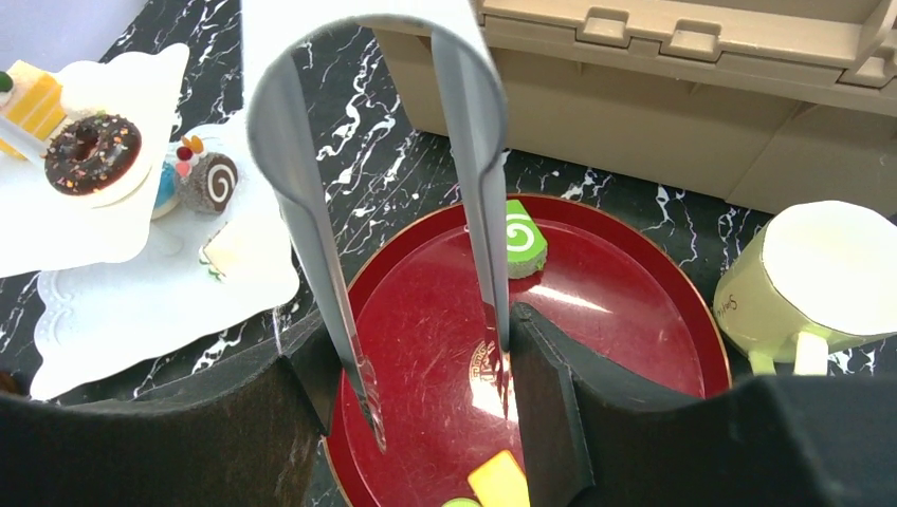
Operator: If the next step is grabbing the cream-yellow mug at (805, 298), which way, left or right in the camera image, should the gripper head?
Robot: right
Operator: Treating the picture as a map oriented with south at the top, which is further south: the yellow cake at (29, 105) or the cream-yellow mug at (805, 298)?
Robot: the yellow cake
Operator: From the camera's view, is the claim 'the yellow cake at (29, 105) is not right of the cream-yellow mug at (805, 298)' mistaken?
Robot: no
